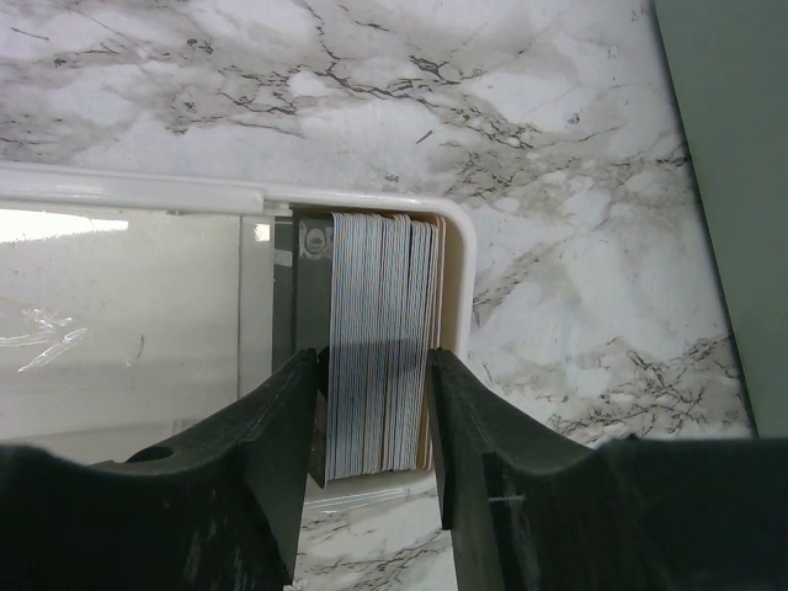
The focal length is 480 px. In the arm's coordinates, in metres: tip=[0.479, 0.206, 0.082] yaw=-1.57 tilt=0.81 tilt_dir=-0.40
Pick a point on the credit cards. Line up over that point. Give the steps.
Credit cards: at (385, 282)
Where the gripper would land: (373, 358)
Gap right in the picture ≈ 0.004 m
Gap up in the picture ≈ 0.024 m
Picture right, in the arm's axes = (cos(yaw), sin(yaw)) = (cos(-1.57), sin(-1.57)) = (0.001, -1.000)
Picture up, in the arm's axes = (-sin(yaw), cos(yaw)) = (1.000, 0.001)
Move = gap right × picture right + gap up × picture up = 0.004 × (0.001, -1.000) + 0.024 × (1.000, 0.001) = (0.024, -0.004) m
New position = tip + move = (0.479, 0.206) + (0.024, -0.004) = (0.503, 0.202) m
Length of the move = √(0.024² + (-0.004)²) = 0.024 m
Already lined up (within 0.02 m)? 0.024 ≥ 0.02, so no
